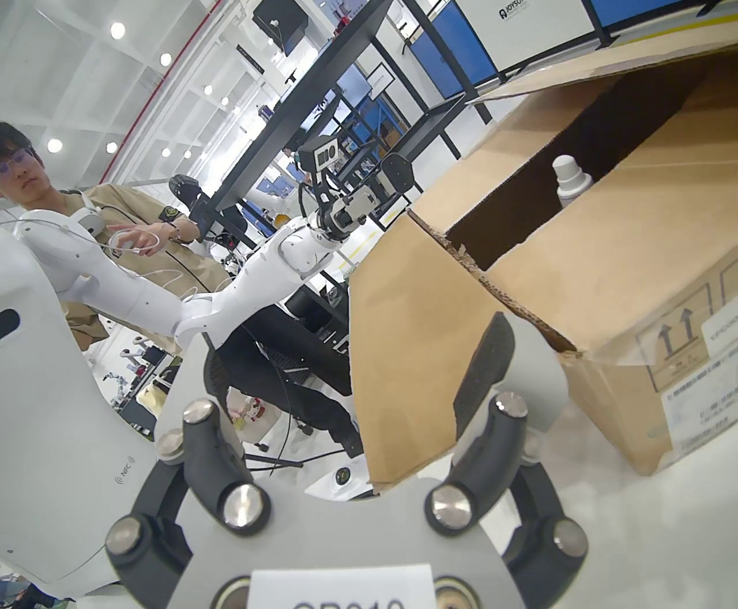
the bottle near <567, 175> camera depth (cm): 20.8
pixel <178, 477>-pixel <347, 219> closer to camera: pixel <178, 477>
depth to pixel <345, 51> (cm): 71.3
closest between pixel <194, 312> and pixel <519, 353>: pixel <519, 353>
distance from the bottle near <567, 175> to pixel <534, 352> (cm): 20.5
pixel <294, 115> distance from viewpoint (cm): 79.5
